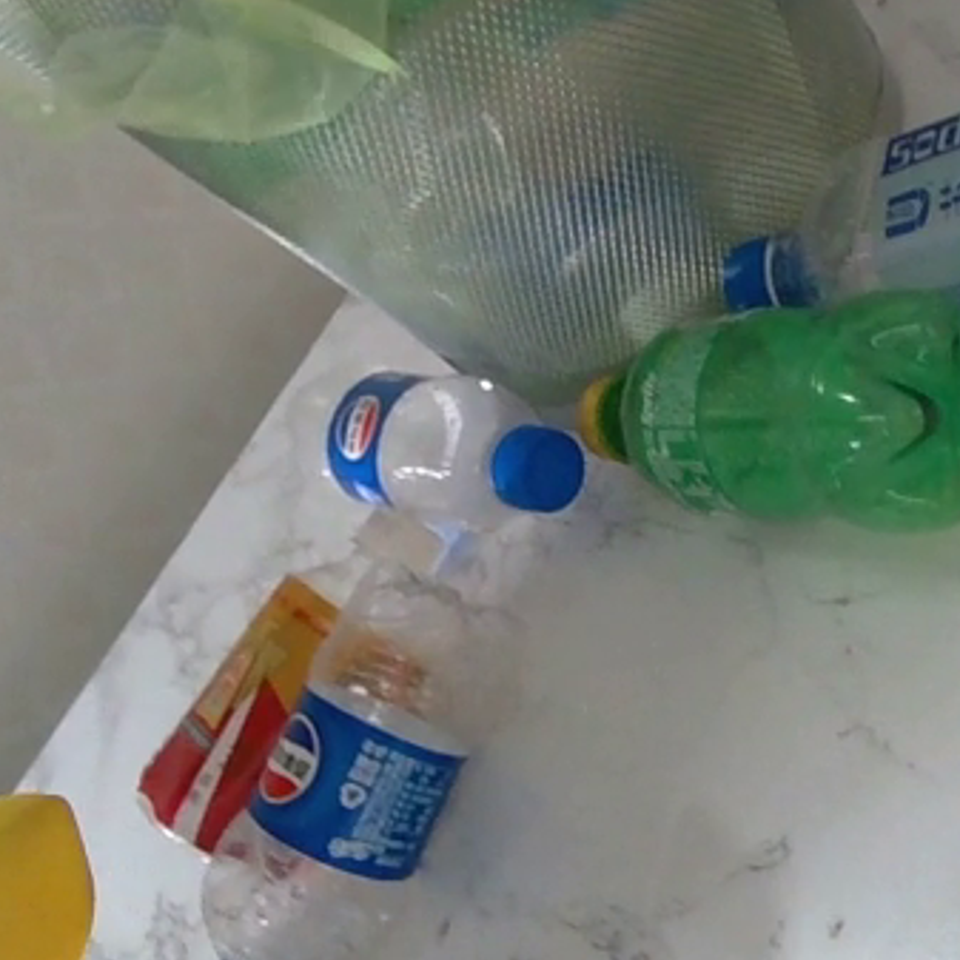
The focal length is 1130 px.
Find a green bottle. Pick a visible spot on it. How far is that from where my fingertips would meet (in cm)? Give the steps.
Where the fingertips would meet: pixel (639, 860), depth ≈ 9.3 cm
Green bottle: pixel (816, 414), depth ≈ 27.8 cm
Forward = object depth - fingertip depth = 27.8 - 9.3 = 18.5 cm
Right of the fingertips ≈ 4.5 cm
Down from the fingertips ≈ -3.9 cm
Distance = √(forward² + right² + down²) = √(18.5² + 4.5² + (-3.9)²) = 19.4 cm
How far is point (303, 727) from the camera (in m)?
0.34
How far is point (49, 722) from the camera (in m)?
0.66
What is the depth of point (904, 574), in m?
0.30
